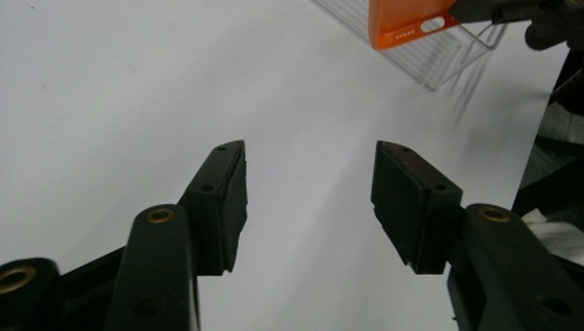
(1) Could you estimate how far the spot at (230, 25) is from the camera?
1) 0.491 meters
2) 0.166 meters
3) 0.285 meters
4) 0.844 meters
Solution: 3
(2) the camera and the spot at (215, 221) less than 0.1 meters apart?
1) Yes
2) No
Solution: 1
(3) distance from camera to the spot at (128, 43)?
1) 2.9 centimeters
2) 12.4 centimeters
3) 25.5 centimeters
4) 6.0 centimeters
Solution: 3
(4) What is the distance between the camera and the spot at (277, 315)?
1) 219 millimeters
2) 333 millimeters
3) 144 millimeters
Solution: 1
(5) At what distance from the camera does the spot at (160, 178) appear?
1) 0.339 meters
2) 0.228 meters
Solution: 2
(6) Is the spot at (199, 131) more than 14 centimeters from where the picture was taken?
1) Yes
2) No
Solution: 1
